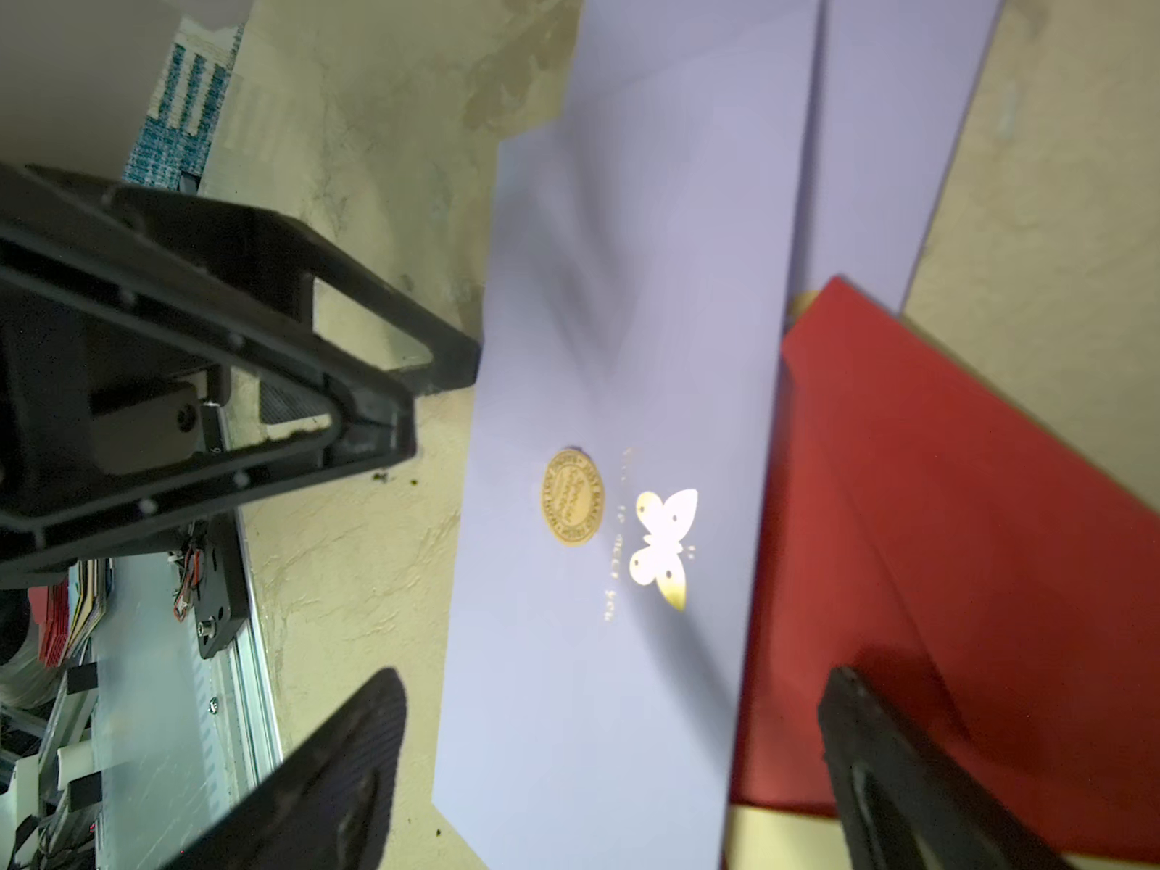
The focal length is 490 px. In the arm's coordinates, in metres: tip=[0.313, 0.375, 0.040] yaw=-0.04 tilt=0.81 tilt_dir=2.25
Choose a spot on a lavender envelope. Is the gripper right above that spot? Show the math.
Lavender envelope: pixel (642, 230)
Going straight down, the gripper lands at: (683, 666)
Offset right in the image ≈ -0.008 m
Offset up in the image ≈ 0.104 m
Image right, in the arm's axes = (cos(yaw), sin(yaw)) = (cos(-0.04), sin(-0.04)) = (0.999, -0.040)
Image up, in the arm's axes = (-sin(yaw), cos(yaw)) = (0.040, 0.999)
Move = offset right * image right + offset up * image up = -0.008 * (0.999, -0.040) + 0.104 * (0.040, 0.999) = (-0.004, 0.104) m
Target = tip + move = (0.313, 0.375) + (-0.004, 0.104) = (0.309, 0.479) m
Distance to move = sqrt((-0.004)^2 + 0.104^2) = 0.104 m
Lined up (within 0.02 m)? 0.104 >= 0.02, so no
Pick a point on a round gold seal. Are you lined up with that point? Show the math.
Round gold seal: pixel (574, 496)
Going straight down, the gripper lands at: (683, 666)
Offset right in the image ≈ -0.035 m
Offset up in the image ≈ 0.038 m
Image right, in the arm's axes = (cos(yaw), sin(yaw)) = (cos(-0.04), sin(-0.04)) = (0.999, -0.040)
Image up, in the arm's axes = (-sin(yaw), cos(yaw)) = (0.040, 0.999)
Move = offset right * image right + offset up * image up = -0.035 * (0.999, -0.040) + 0.038 * (0.040, 0.999) = (-0.033, 0.039) m
Target = tip + move = (0.313, 0.375) + (-0.033, 0.039) = (0.280, 0.414) m
Distance to move = sqrt((-0.033)^2 + 0.039^2) = 0.051 m
Lined up (within 0.02 m)? 0.051 >= 0.02, so no
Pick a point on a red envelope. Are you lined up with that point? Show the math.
Red envelope: pixel (1092, 663)
Going straight down, the gripper lands at: (683, 666)
Offset right in the image ≈ 0.073 m
Offset up in the image ≈ 0.015 m
Image right, in the arm's axes = (cos(yaw), sin(yaw)) = (cos(-0.04), sin(-0.04)) = (0.999, -0.040)
Image up, in the arm's axes = (-sin(yaw), cos(yaw)) = (0.040, 0.999)
Move = offset right * image right + offset up * image up = 0.073 * (0.999, -0.040) + 0.015 * (0.040, 0.999) = (0.074, 0.012) m
Target = tip + move = (0.313, 0.375) + (0.074, 0.012) = (0.387, 0.387) m
Distance to move = sqrt(0.074^2 + 0.012^2) = 0.075 m
Lined up (within 0.02 m)? 0.075 >= 0.02, so no
